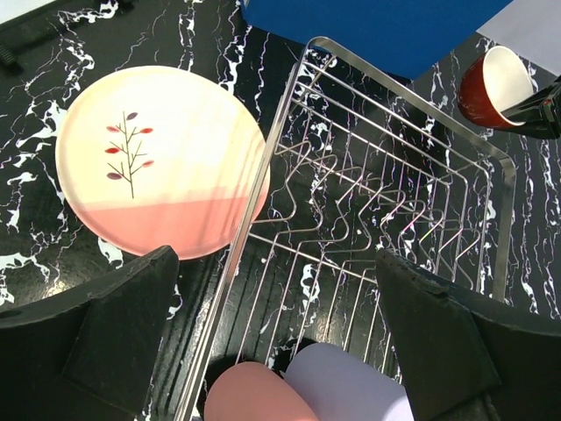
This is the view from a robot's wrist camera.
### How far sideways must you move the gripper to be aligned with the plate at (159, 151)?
4.9 inches left

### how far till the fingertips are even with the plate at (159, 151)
7.6 inches

